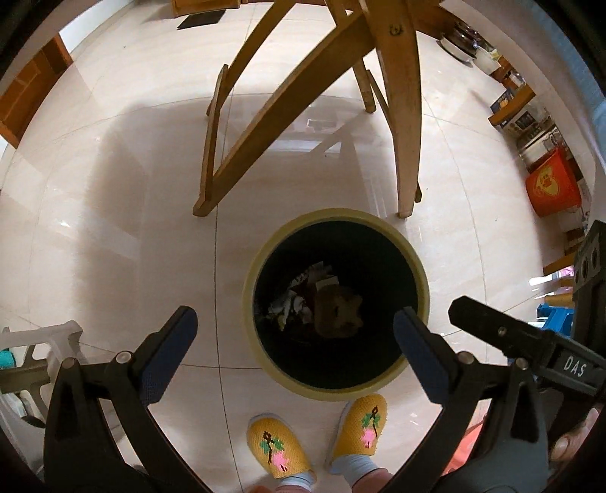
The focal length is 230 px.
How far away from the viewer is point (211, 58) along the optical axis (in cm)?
68.8

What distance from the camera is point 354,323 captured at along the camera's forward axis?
0.433 meters

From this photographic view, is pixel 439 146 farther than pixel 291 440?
Yes

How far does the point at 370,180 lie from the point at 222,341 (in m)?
0.555

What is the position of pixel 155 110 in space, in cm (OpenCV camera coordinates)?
(-50.6, -45.3, 60.4)

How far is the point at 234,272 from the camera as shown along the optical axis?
51.4 cm

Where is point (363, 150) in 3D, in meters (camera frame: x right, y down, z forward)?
(0.182, -0.261, 0.629)

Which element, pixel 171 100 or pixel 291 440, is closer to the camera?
pixel 291 440

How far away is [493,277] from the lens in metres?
0.585

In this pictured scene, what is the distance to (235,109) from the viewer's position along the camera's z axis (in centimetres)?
62.2

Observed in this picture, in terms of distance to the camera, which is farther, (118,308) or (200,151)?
(200,151)

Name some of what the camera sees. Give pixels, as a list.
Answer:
- bin (416, 261)

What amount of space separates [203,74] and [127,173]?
46.4 centimetres

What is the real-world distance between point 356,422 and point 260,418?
0.697 ft

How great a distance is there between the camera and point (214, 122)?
0.483 meters

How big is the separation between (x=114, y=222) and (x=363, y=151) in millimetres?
746

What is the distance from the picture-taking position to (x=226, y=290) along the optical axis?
50.3 cm

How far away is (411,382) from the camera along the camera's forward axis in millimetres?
481
